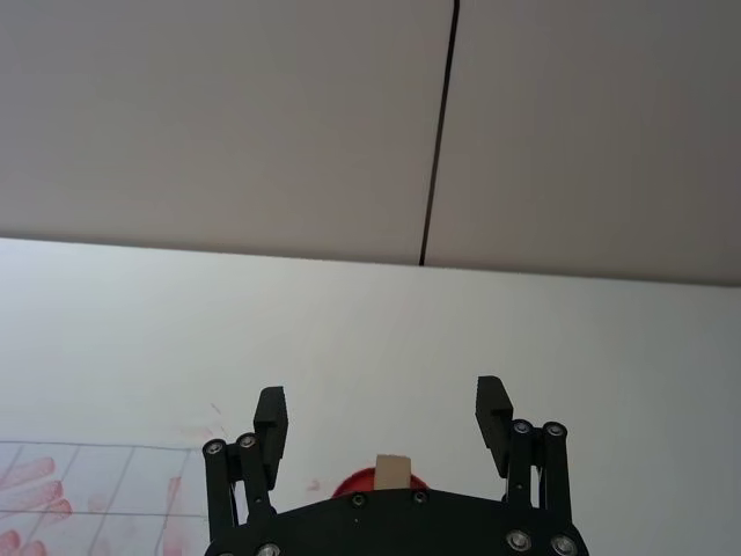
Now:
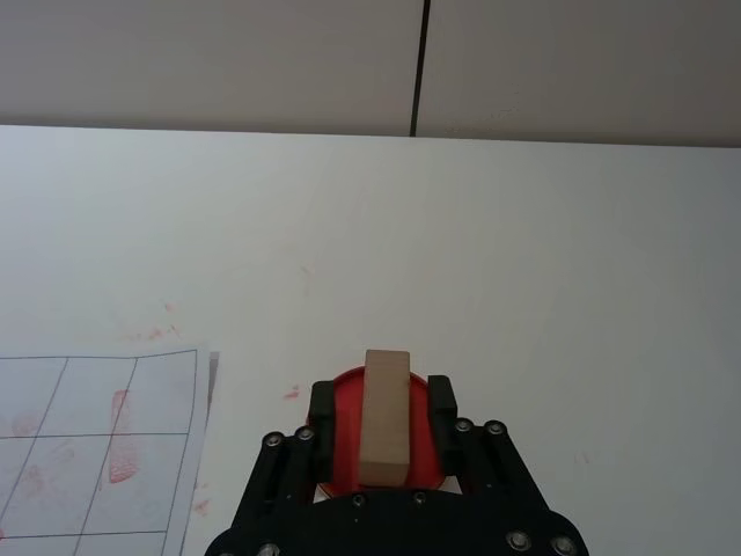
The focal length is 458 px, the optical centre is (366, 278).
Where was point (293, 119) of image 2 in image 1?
[323, 248]
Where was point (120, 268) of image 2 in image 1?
[179, 371]
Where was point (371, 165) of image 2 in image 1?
[386, 289]
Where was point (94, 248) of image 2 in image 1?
[159, 353]
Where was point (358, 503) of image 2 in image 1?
on the gripper
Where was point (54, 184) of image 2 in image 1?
[130, 297]
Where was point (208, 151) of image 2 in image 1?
[254, 273]
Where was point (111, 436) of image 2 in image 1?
[166, 516]
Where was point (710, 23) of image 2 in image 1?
[655, 192]
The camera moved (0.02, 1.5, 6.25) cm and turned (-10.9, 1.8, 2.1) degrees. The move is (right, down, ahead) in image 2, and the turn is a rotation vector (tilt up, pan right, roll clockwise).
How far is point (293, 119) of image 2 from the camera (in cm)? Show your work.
In image 1: (323, 248)
Lens distortion: small
With the camera's turn undone = (323, 248) rotated by (10.9, -1.8, -2.1) degrees = (304, 160)
Shift in y = 160 - 119 = 41 px
Pixels from centre = 160 - 278 = -118 px
Depth = (focal length * move down - pixels from centre * move ahead) / shift = (458 * 1.5 - (-118) * 6.25) / 41 = (687 - (-737.5)) / 41 = 1424.5 / 41 = 34.7 cm
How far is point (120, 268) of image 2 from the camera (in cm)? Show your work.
In image 1: (179, 371)
Lens distortion: small
With the camera's turn undone = (179, 371) rotated by (10.9, -1.8, -2.1) degrees = (168, 290)
Shift in x = 168 - 120 = 48 px
Pixels from centre = 168 - 366 = -198 px
Depth = (focal length * move right - pixels from centre * move ahead) / shift = (458 * 0.02 - (-198) * 6.25) / 48 = (9.16 - (-1237.5)) / 48 = 1246.66 / 48 = 26.0 cm
